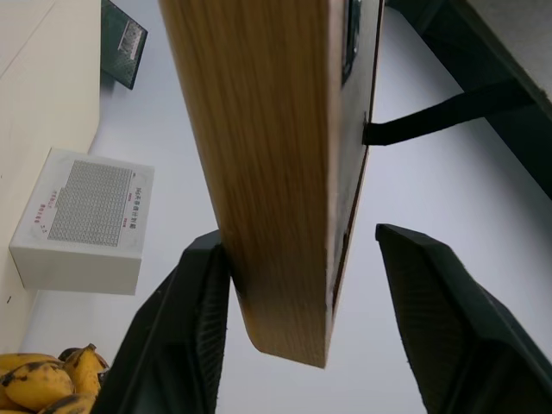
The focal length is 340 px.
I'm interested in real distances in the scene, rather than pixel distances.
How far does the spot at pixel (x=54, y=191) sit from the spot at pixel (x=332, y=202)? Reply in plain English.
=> Straight line: 0.475 m.
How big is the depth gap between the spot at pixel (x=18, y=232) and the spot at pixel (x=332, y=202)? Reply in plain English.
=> Approximately 0.322 m.
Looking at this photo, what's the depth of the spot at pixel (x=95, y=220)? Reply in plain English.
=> The camera is 0.435 m from the spot at pixel (x=95, y=220).
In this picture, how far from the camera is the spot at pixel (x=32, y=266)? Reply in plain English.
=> Roughly 0.401 m from the viewpoint.
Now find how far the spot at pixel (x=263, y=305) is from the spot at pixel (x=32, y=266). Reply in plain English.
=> Roughly 0.425 m.
